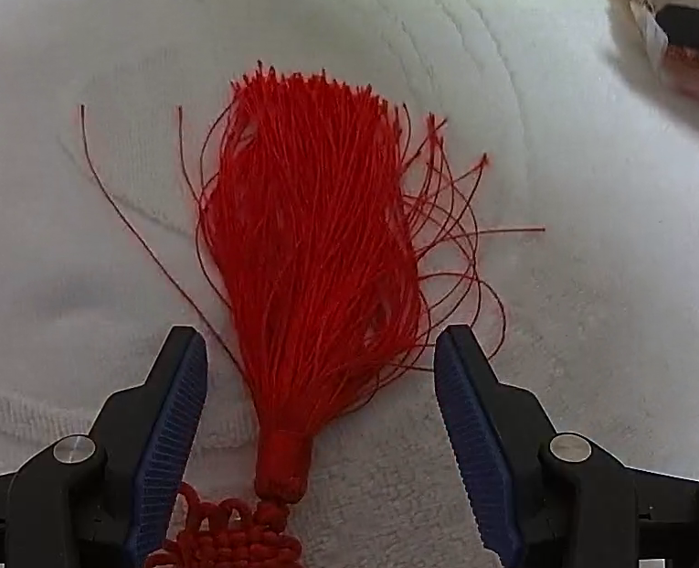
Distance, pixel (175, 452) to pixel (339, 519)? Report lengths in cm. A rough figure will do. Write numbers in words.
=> four centimetres
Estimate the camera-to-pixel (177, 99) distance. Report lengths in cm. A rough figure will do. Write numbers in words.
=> fifteen centimetres
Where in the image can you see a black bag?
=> not visible
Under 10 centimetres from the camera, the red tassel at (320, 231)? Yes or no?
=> no
